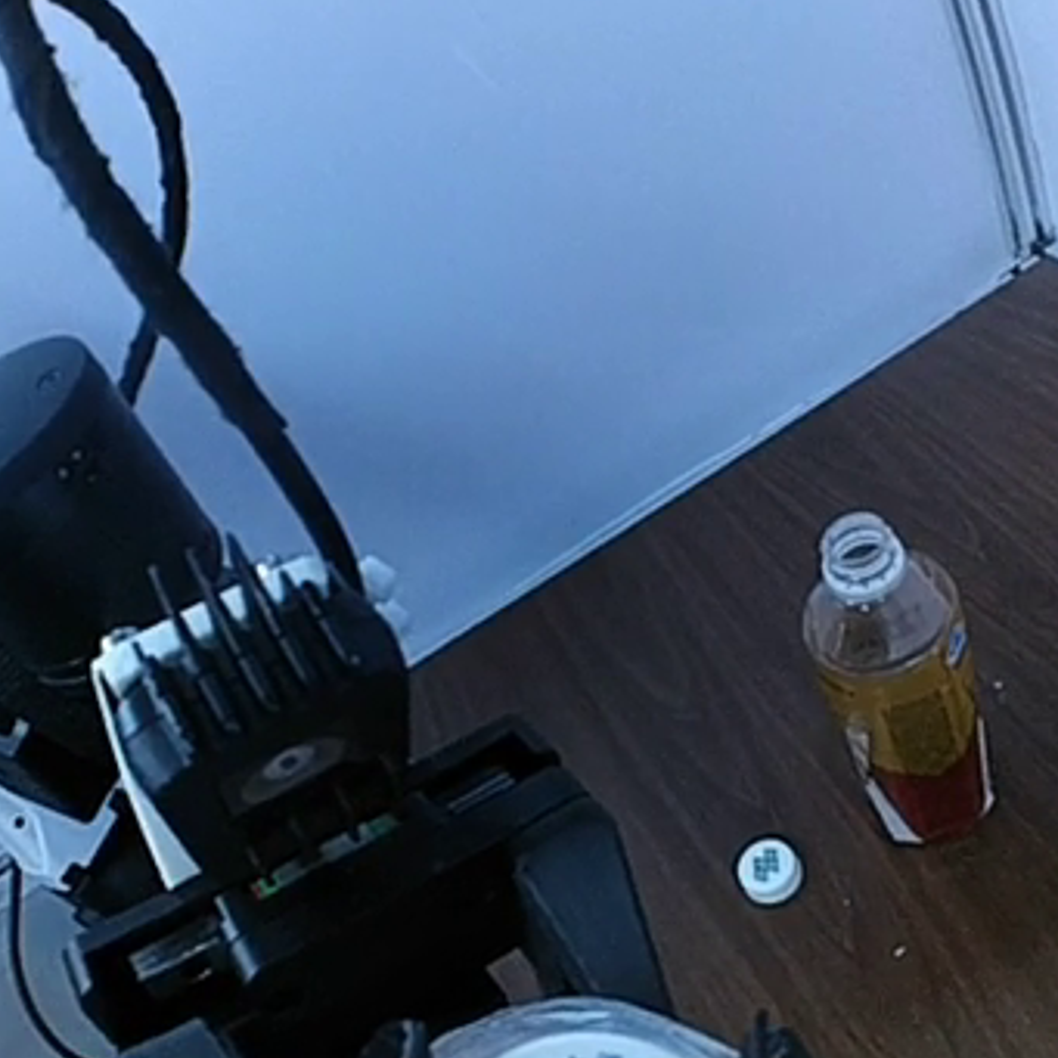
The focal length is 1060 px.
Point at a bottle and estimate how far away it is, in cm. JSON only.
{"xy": [885, 622], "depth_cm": 38.3}
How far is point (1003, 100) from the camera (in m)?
0.708
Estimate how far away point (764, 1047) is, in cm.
8.3
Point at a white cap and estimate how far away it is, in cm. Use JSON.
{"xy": [771, 867], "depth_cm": 48.9}
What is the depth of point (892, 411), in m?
0.697
